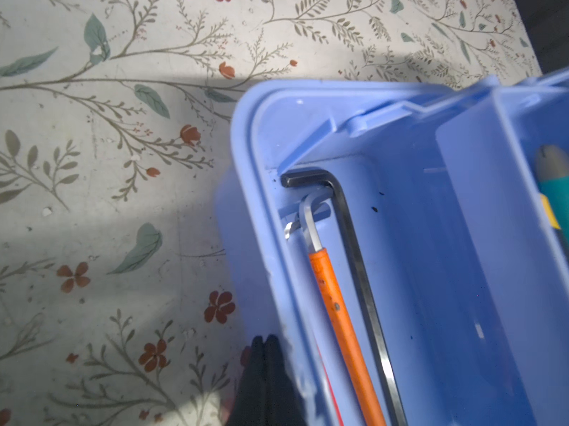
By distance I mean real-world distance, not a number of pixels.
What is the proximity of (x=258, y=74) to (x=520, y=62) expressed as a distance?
50.4cm

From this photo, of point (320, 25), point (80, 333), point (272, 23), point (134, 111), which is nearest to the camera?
point (80, 333)

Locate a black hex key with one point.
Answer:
[348, 228]

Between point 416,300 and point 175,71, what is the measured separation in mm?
222

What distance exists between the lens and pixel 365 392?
5.74 inches

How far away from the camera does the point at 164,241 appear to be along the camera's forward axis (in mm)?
120

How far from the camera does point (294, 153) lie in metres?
0.14

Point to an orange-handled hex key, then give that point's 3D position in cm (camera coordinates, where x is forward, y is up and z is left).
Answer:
(339, 313), at (14.7, -5.6, -3.2)

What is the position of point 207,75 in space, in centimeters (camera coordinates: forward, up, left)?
(15.1, 8.3, 5.0)

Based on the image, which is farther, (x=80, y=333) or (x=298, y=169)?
(x=298, y=169)

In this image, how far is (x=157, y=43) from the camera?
13.9 centimetres

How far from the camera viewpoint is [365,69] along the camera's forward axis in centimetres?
23.2

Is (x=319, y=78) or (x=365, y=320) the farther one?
(x=319, y=78)

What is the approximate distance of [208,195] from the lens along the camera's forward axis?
136 millimetres

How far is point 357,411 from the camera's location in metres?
0.15

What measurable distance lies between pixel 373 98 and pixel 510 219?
7.7 centimetres

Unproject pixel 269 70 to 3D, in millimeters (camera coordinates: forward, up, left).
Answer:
(176, 98, 11)

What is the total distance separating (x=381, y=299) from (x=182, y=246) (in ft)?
0.45
